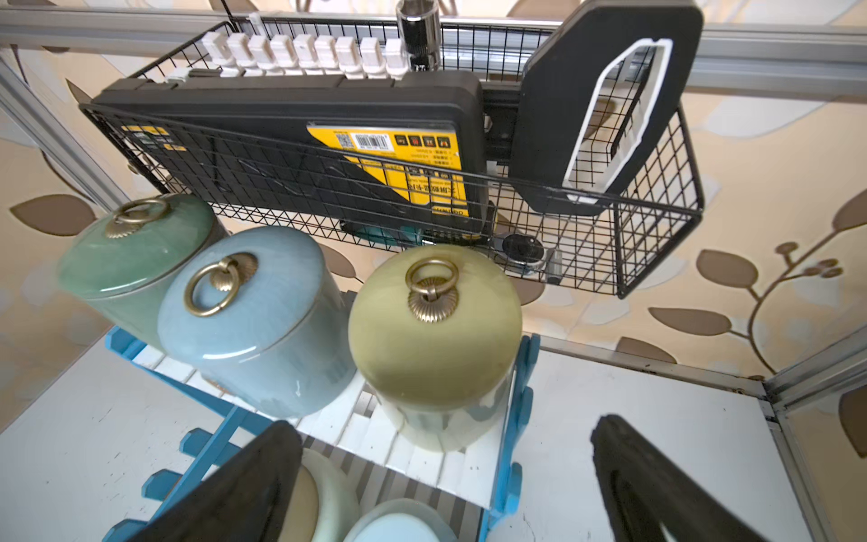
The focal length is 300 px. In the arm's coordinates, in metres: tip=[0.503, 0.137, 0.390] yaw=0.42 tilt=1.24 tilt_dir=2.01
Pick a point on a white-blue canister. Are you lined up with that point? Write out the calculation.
White-blue canister: pixel (254, 315)
Spot straight below the gripper: (451, 500)
Offset right in the picture ~ -0.088 m
Offset up in the picture ~ 0.051 m
Picture right, in the arm's axes = (cos(yaw), sin(yaw)) = (cos(0.42), sin(0.42)) = (0.913, 0.408)
Picture up, in the arm's axes = (-sin(yaw), cos(yaw)) = (-0.408, 0.913)
Move = offset right * picture right + offset up * picture up = -0.088 * (0.913, 0.408) + 0.051 * (-0.408, 0.913) = (-0.101, 0.011) m
New position = tip + move = (0.503, 0.137) + (-0.101, 0.011) = (0.402, 0.148) m
Length of the move = sqrt((-0.101)**2 + 0.011**2) = 0.102 m
Lined up (within 0.02 m)? 0.102 >= 0.02, so no
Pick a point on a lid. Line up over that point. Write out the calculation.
Lid: pixel (137, 243)
Spot straight below the gripper: (451, 500)
Offset right in the picture ~ -0.173 m
Offset up in the picture ~ 0.096 m
Picture right, in the arm's axes = (cos(yaw), sin(yaw)) = (cos(0.42), sin(0.42)) = (0.913, 0.408)
Picture up, in the arm's axes = (-sin(yaw), cos(yaw)) = (-0.408, 0.913)
Move = offset right * picture right + offset up * picture up = -0.173 * (0.913, 0.408) + 0.096 * (-0.408, 0.913) = (-0.197, 0.017) m
New position = tip + move = (0.503, 0.137) + (-0.197, 0.017) = (0.306, 0.154) m
Length of the move = sqrt((-0.197)**2 + 0.017**2) = 0.198 m
Lined up before moving (within 0.02 m)? 0.198 >= 0.02, so no
